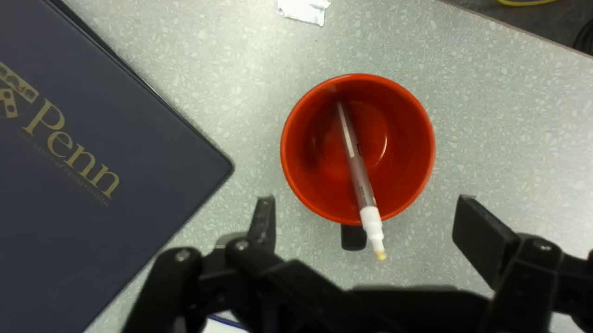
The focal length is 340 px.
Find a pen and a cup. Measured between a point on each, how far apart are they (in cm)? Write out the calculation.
Pen: at (359, 173), depth ≈ 22.9 cm
Cup: at (301, 148), depth ≈ 25.5 cm
Gap across the image ≈ 4.3 cm
Depth gap = 25.5 - 22.9 = 2.6 cm
Distance = √(gap across the image² + depth gap²) = √(4.3² + 2.6²) = 5.0 cm
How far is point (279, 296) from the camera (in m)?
0.089
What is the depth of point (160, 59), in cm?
29.2
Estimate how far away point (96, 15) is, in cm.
28.8
